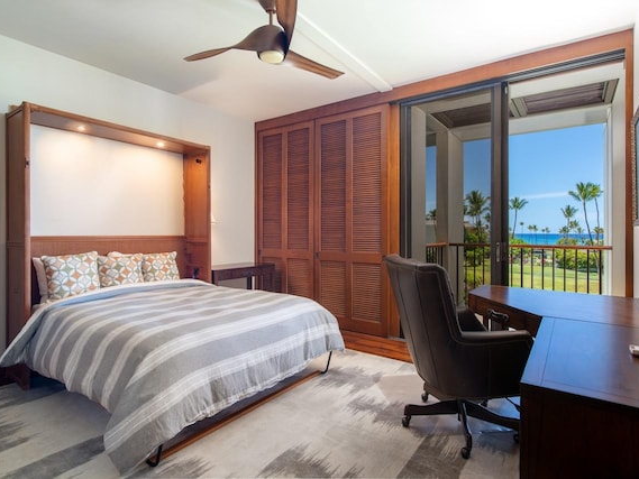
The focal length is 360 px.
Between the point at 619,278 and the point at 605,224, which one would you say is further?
the point at 605,224

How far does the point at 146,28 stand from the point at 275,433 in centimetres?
290

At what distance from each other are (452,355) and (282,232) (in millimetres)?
3156

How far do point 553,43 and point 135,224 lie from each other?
4046mm

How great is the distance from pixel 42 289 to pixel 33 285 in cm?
19

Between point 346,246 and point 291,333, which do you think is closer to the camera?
point 291,333

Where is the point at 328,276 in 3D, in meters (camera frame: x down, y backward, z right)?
(0.44, -4.32, 0.10)

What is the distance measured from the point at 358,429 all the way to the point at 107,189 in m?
3.09

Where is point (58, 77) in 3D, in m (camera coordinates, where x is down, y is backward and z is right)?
(-1.39, -3.08, -2.24)

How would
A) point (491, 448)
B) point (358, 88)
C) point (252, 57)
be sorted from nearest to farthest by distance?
point (491, 448), point (252, 57), point (358, 88)

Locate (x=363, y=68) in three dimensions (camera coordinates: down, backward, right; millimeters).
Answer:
(-1555, -3317, 396)

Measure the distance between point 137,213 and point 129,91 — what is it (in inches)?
47.8

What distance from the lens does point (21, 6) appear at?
2.39 meters

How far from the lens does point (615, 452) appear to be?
2.65ft

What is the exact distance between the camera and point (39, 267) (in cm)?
274

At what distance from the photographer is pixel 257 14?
2480 mm

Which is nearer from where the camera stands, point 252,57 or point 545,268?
point 252,57

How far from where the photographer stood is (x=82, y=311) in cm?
230

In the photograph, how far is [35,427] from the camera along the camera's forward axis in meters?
2.03

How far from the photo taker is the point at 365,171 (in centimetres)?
401

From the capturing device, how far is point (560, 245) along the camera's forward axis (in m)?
4.59

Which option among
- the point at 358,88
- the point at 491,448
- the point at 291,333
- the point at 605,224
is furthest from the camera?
the point at 605,224

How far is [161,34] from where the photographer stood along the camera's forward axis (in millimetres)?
2727
